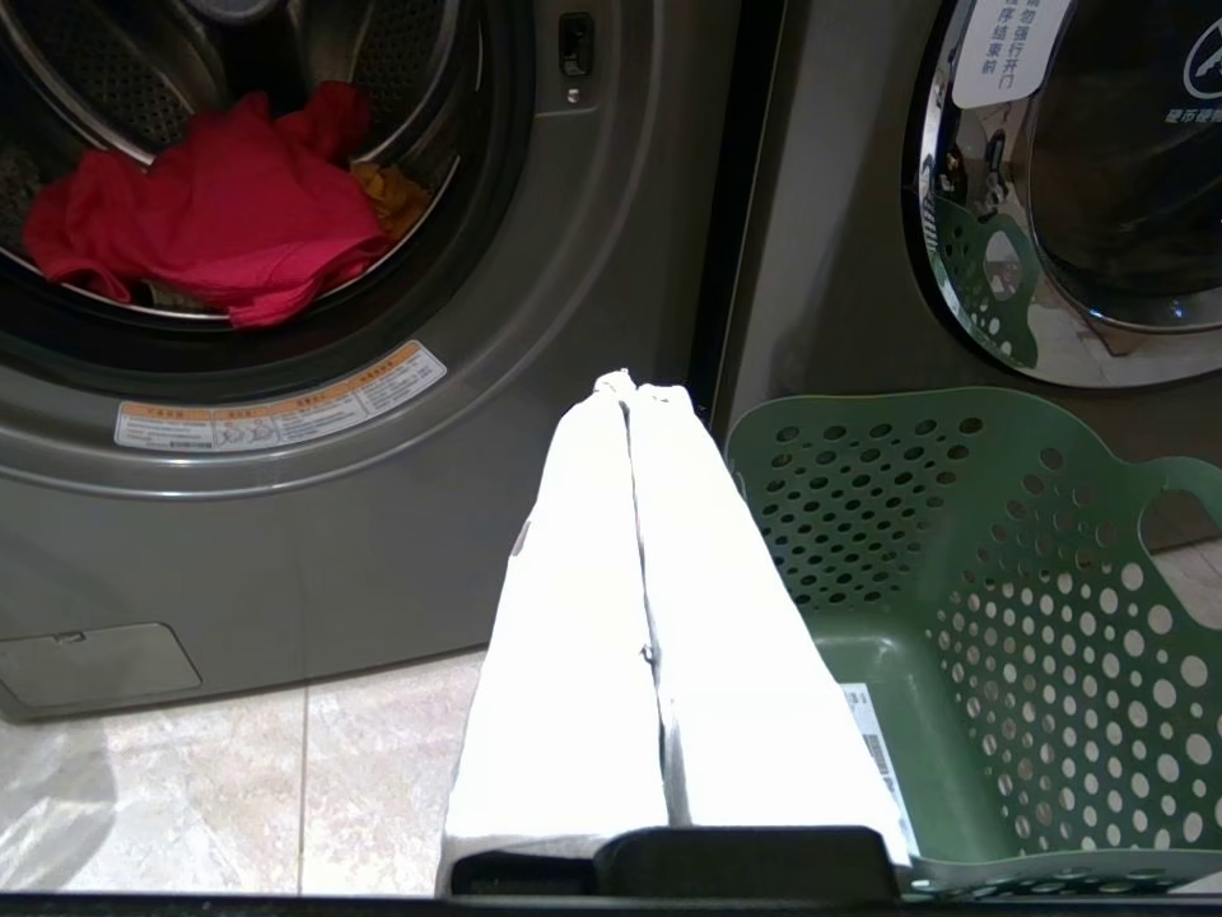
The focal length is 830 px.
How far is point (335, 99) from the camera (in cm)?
70.7
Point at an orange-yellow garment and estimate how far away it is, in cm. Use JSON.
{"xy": [388, 190], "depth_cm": 70.3}
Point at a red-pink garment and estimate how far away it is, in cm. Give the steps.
Pixel: (211, 212)
Opposite edges: (57, 282), (355, 177)
Span in pixels = √((355 - 57)² + (282 - 177)²) = 316 px
Physical span ≈ 23.0 cm
Distance from the camera = focal length × physical span / span in pixels = 830 × 23.0 / 316 = 60.4 cm
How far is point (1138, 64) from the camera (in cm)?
49.2
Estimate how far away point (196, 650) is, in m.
0.736
